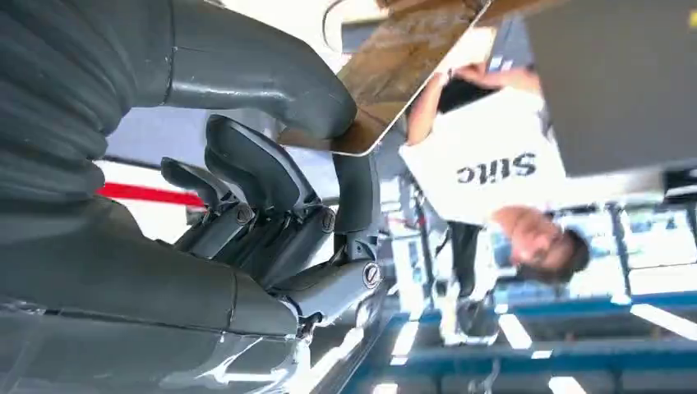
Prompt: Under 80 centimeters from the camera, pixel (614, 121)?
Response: yes

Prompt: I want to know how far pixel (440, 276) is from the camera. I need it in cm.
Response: 196.2 centimeters

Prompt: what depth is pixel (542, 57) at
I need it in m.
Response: 0.384 meters

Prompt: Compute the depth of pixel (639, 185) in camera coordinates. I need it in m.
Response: 2.545 meters

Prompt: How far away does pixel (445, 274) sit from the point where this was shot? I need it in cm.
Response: 194.2 centimeters

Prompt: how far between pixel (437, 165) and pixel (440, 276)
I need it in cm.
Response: 94.7 centimeters

